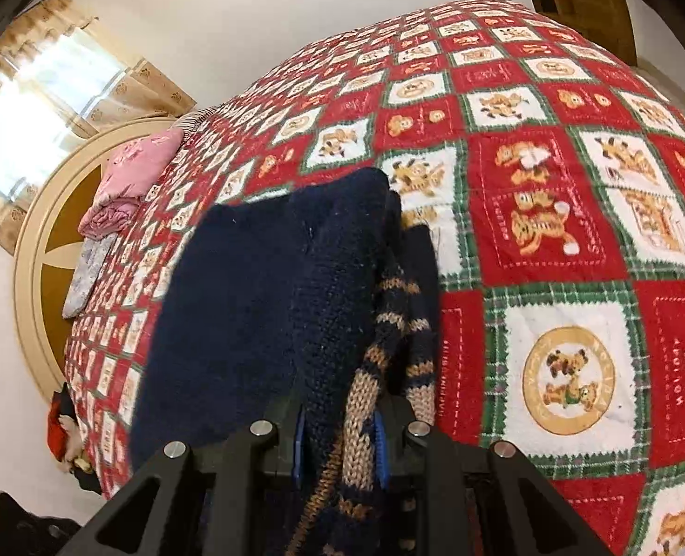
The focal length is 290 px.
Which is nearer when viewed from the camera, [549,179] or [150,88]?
[549,179]

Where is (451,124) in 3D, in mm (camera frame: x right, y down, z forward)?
(103, -147, 229)

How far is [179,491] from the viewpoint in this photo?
0.044 m

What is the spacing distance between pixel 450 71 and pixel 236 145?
0.450 metres

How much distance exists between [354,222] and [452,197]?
9.6 centimetres

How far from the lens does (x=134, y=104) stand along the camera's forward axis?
1197 millimetres

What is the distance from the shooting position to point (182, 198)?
1.854 ft

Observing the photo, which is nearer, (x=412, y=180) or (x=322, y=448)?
(x=322, y=448)

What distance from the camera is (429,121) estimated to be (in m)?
0.247

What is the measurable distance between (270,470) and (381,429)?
0.111ft

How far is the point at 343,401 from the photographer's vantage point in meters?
0.088

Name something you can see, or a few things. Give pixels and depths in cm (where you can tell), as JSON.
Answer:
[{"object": "round headboard", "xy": [36, 239]}, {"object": "quilt", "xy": [566, 202], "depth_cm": 13.6}, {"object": "curtained window", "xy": [39, 90]}, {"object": "garment", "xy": [259, 314]}]

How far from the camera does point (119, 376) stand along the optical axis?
346 mm

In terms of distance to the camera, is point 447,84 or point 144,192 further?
point 144,192

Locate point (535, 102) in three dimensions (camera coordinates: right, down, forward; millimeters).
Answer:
(185, -173, 189)

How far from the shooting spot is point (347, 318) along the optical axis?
102mm

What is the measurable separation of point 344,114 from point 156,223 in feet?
1.745

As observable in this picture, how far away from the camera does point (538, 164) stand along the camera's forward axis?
16.0 centimetres
